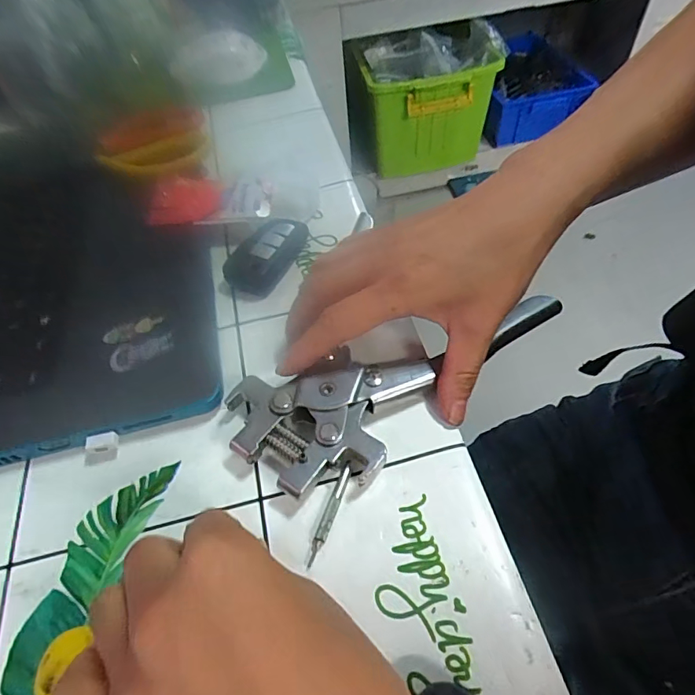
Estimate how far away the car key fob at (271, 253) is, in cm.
31.5
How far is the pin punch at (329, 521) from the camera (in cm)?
22.3
